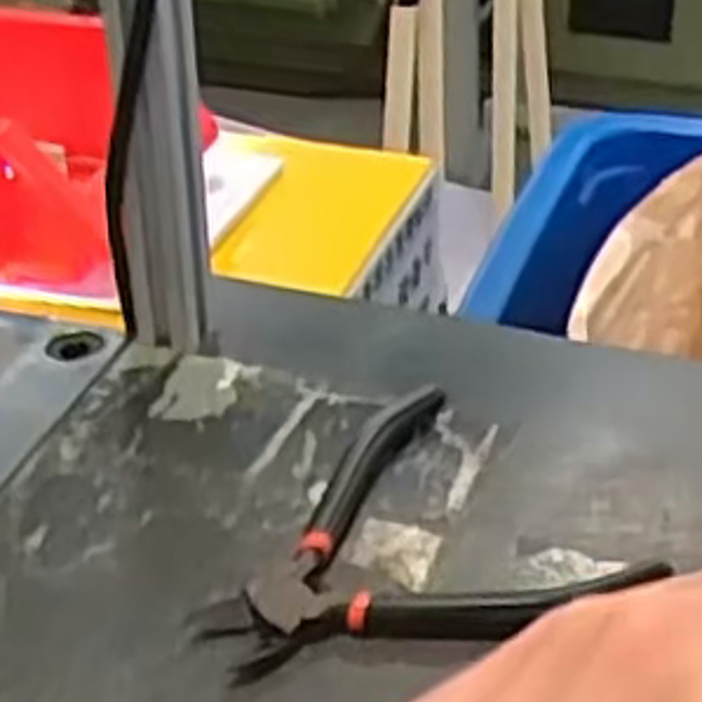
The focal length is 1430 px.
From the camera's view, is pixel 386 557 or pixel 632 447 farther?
pixel 632 447

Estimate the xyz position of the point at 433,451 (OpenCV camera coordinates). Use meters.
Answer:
(0.025, 0.031, 0.437)

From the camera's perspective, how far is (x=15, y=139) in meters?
0.570

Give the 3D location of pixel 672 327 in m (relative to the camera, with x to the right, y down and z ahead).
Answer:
(0.205, -0.015, 0.903)

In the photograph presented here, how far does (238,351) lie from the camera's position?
0.485 meters

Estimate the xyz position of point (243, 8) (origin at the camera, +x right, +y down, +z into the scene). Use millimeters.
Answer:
(-194, -621, 2647)

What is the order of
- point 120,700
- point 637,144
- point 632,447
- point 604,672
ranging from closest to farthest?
point 604,672 → point 120,700 → point 632,447 → point 637,144

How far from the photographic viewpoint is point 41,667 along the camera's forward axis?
1.200ft

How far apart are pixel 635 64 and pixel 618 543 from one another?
243.7 cm

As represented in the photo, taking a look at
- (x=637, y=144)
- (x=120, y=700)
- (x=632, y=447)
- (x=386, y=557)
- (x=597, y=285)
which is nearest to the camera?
(x=120, y=700)

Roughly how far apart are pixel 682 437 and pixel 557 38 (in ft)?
7.356

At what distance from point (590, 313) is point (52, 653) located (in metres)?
0.496

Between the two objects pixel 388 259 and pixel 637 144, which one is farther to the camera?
pixel 637 144

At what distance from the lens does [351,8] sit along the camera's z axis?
8.327 ft

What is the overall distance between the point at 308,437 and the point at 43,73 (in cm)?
31.6

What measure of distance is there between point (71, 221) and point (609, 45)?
2.217 metres

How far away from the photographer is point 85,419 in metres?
0.452

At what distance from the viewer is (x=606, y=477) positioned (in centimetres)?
43.3

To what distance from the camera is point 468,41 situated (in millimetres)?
2172

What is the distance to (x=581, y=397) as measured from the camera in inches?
18.02

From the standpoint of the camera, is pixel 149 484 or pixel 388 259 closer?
pixel 149 484

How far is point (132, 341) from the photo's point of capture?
19.06 inches

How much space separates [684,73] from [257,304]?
7.986 ft
